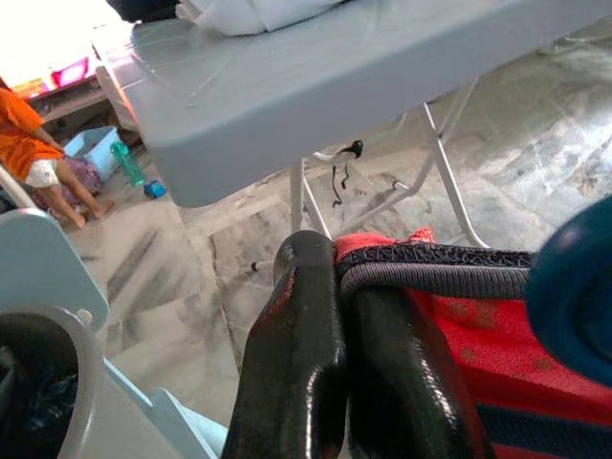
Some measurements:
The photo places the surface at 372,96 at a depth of twenty-five centimetres.
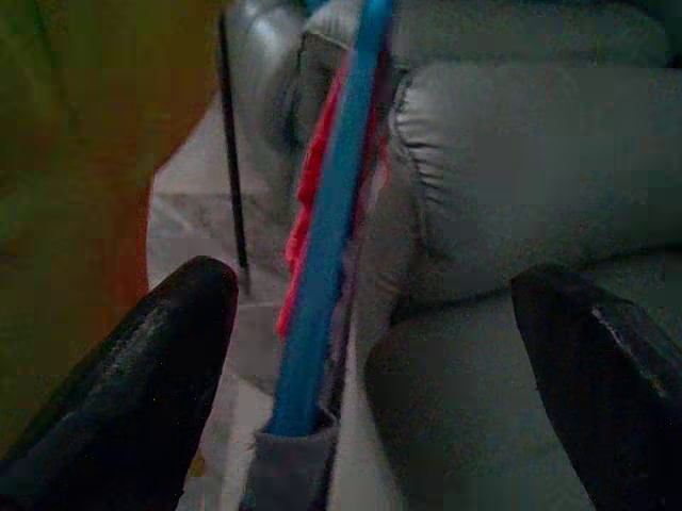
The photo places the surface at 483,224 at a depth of thirty-nine centimetres.
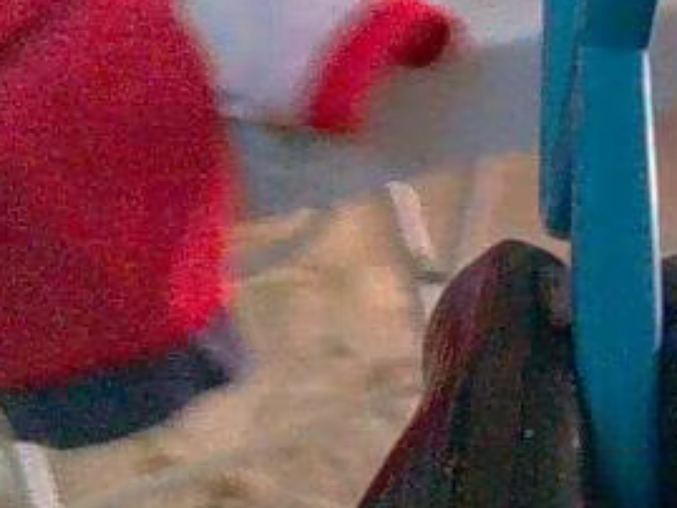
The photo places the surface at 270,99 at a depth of twenty-six centimetres.
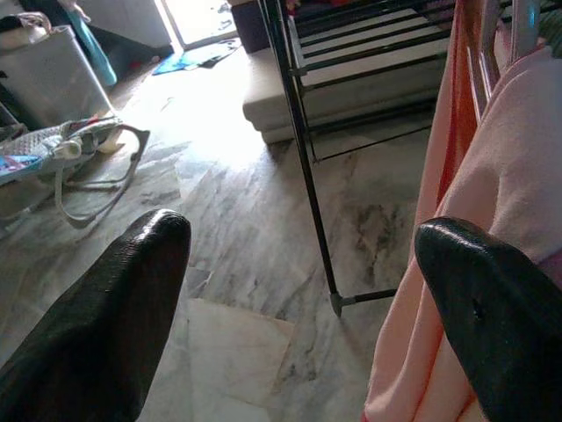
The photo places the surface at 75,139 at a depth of one hundred twenty-seven centimetres.
